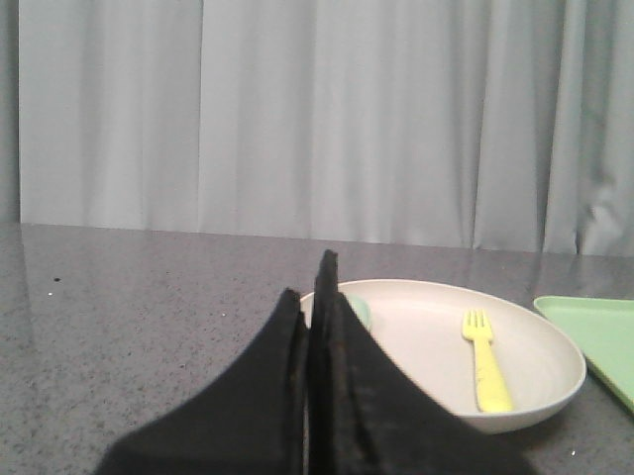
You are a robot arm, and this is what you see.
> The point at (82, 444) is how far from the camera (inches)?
11 in
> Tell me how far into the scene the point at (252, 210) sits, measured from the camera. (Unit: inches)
31 in
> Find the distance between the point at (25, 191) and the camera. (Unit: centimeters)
78 cm
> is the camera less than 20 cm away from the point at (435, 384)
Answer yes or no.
no
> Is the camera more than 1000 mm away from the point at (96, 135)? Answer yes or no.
no
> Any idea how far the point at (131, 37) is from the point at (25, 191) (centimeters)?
30 cm
